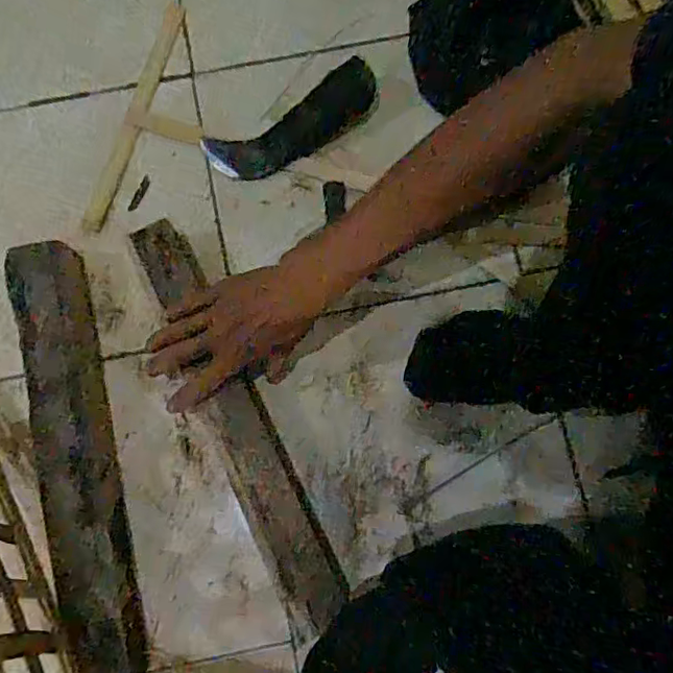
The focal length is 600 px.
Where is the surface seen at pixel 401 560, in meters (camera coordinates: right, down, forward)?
(0.060, 0.209, 0.555)

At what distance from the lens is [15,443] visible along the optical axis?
1.867 ft

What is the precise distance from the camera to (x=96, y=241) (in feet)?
2.064

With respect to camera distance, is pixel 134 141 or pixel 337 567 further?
pixel 134 141

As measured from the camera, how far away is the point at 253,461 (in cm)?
56.4

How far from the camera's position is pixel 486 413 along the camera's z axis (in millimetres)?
591

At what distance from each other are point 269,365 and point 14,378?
0.253m

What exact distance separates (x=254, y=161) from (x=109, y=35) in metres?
0.212

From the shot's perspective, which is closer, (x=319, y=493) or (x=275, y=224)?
(x=319, y=493)

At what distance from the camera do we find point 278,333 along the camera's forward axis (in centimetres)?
59.4

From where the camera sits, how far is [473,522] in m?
0.570

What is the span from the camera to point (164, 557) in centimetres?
55.8

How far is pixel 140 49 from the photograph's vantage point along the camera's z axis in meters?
0.664

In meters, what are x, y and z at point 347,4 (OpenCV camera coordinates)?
(0.013, -0.389, 0.720)

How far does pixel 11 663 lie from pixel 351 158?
1.756 ft

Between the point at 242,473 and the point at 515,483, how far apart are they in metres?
0.261

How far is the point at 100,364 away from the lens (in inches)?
23.13

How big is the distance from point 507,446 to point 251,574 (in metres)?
0.275

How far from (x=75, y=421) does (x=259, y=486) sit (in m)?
0.185

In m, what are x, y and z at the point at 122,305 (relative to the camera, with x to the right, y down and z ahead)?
(-0.218, -0.032, 0.612)

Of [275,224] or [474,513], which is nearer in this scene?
[474,513]
